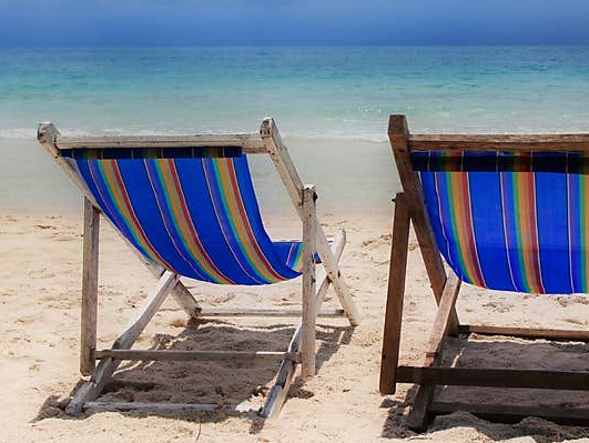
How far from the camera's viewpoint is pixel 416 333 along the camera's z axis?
387 cm

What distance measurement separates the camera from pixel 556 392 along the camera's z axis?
3190mm

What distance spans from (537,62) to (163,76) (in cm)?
1258

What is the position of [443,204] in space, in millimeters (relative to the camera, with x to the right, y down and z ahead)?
(483, -54, 2934)

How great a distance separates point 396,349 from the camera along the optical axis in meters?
2.99

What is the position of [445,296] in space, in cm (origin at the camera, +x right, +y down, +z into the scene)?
(58, 29, 349)

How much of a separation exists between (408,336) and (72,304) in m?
1.61

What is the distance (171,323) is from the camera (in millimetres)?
4133

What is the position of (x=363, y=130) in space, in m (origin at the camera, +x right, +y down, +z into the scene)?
(1.00, -1.33, 13.25)

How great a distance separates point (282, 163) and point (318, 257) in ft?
2.80

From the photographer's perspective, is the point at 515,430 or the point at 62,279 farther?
the point at 62,279

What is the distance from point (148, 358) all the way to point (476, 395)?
1.17 metres

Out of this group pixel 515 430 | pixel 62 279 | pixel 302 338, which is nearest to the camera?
pixel 515 430

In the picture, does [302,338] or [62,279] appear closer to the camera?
[302,338]

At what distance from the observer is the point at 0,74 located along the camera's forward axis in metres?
28.0

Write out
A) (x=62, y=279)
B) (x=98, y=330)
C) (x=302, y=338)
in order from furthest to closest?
(x=62, y=279) → (x=98, y=330) → (x=302, y=338)

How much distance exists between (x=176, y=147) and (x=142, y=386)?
975 millimetres

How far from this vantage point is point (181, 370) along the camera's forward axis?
3602mm

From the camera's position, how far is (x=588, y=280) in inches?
120

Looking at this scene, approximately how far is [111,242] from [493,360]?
2801 mm

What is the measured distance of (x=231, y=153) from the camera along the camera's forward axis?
2.94 metres

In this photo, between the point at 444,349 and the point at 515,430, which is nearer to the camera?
the point at 515,430

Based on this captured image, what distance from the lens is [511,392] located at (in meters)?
3.24
